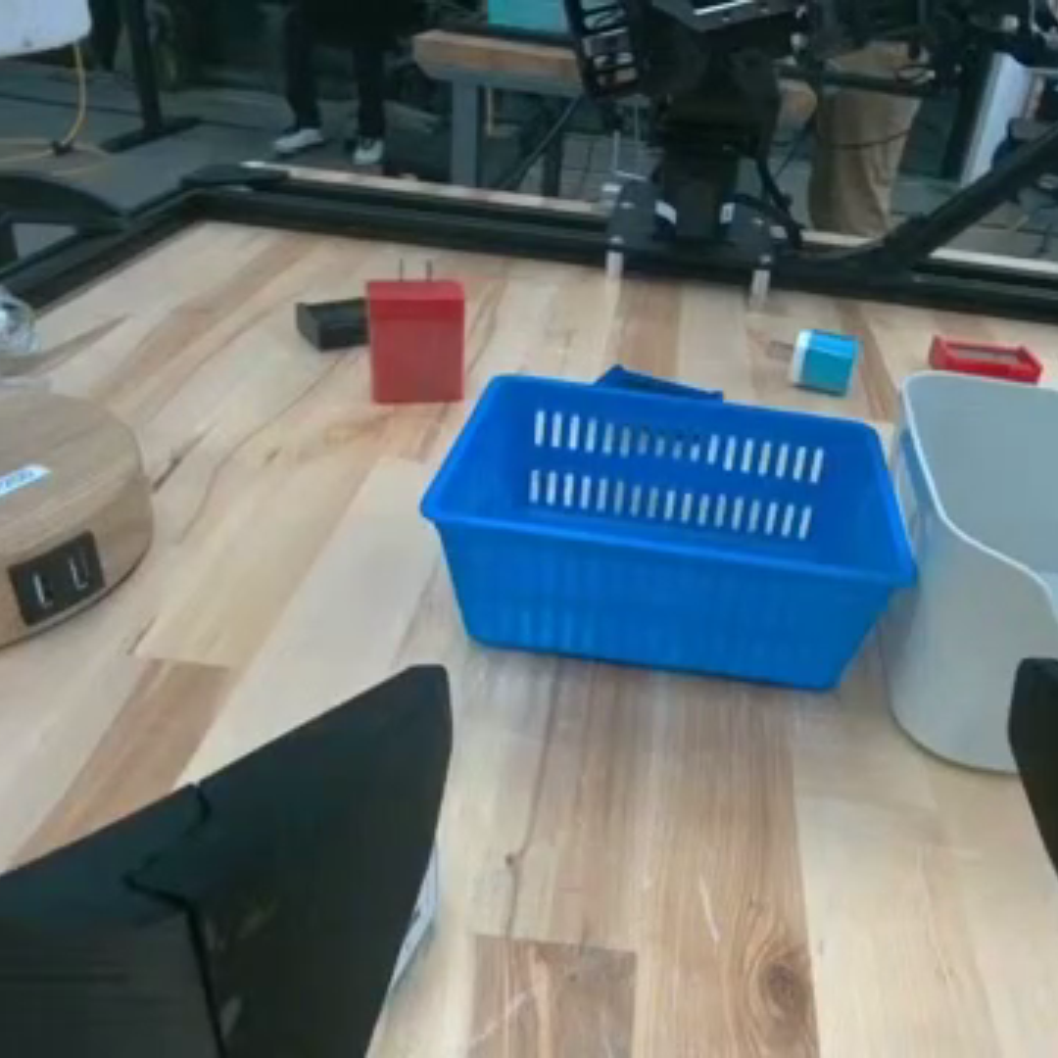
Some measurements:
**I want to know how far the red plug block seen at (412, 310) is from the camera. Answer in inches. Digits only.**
18.1

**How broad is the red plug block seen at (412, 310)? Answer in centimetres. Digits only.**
4.4

